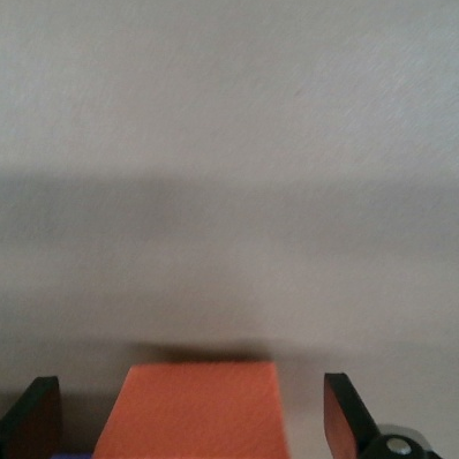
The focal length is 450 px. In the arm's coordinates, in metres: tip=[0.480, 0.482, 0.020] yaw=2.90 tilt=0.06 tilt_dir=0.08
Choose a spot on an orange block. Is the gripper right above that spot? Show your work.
Orange block: at (194, 420)
Going straight down, the gripper lands at: (192, 382)
Error right in the picture ~ 0.003 m
Error up in the picture ~ -0.002 m
Picture right, in the arm's axes = (cos(yaw), sin(yaw)) = (cos(2.90), sin(2.90)) = (-0.971, 0.239)
Picture up, in the arm's axes = (-sin(yaw), cos(yaw)) = (-0.239, -0.971)
Move = error right * picture right + error up * picture up = 0.003 * (-0.971, 0.239) + (-0.002) * (-0.239, -0.971) = (-0.002, 0.003) m
Goal = tip + move = (0.480, 0.482) + (-0.002, 0.003) = (0.478, 0.485) m
Distance to move = sqrt((-0.002)**2 + 0.003**2) = 0.004 m
Lined up (within 0.02 m)? 0.004 < 0.02, so yes
